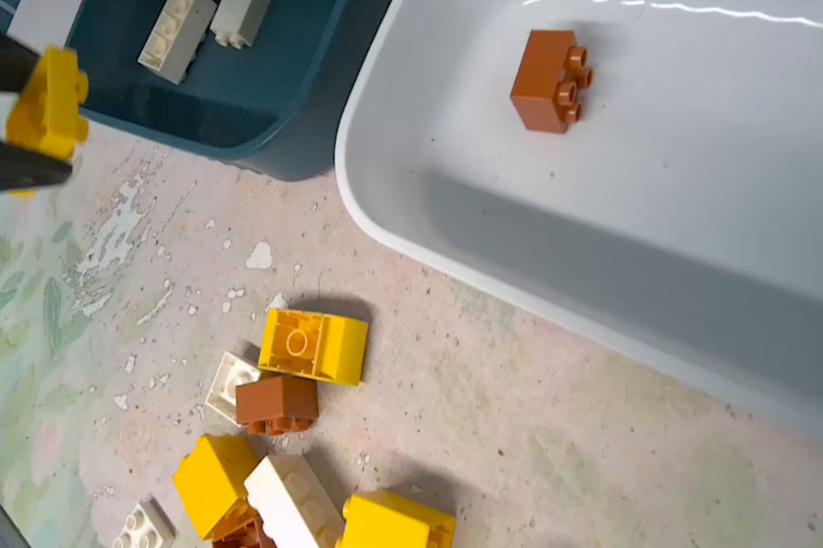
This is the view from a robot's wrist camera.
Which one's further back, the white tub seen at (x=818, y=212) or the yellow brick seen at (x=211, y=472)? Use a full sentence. Of the white tub seen at (x=818, y=212) and the yellow brick seen at (x=211, y=472), the one sitting further away is the yellow brick.
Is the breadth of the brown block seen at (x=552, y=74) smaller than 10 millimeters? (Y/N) N
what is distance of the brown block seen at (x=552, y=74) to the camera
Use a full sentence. From the lens, the brown block seen at (x=552, y=74) is about 23.9 centimeters away.
